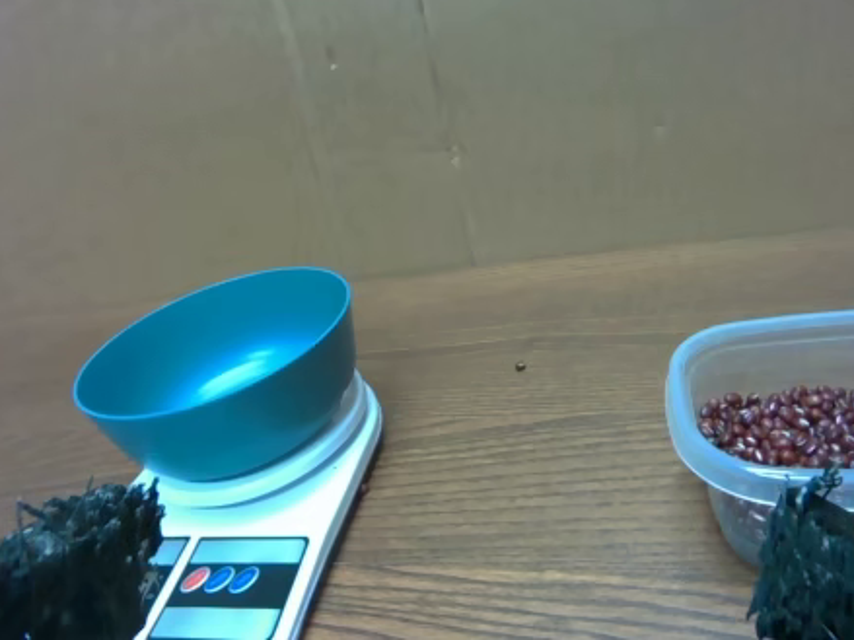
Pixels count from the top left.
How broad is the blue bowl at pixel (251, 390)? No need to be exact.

I'd estimate 14 centimetres.

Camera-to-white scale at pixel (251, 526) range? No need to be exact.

34 centimetres.

